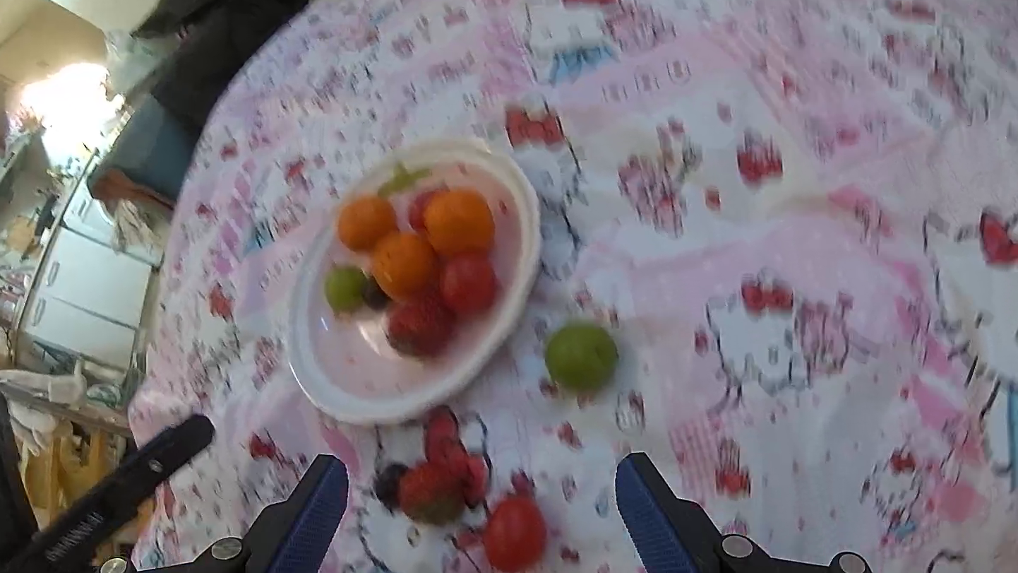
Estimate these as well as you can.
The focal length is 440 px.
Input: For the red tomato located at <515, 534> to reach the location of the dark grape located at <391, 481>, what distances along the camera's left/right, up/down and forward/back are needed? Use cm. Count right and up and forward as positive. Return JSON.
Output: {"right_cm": -6.2, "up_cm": 0.5, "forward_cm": 5.6}
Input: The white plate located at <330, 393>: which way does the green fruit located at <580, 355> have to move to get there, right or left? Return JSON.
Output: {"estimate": "left"}
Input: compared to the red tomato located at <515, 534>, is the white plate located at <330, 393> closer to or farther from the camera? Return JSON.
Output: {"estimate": "farther"}
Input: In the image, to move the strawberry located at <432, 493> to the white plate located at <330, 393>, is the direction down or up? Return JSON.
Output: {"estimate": "up"}
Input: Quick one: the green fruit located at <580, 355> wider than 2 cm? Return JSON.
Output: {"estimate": true}
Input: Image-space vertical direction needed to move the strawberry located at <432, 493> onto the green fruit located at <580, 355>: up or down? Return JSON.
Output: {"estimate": "up"}
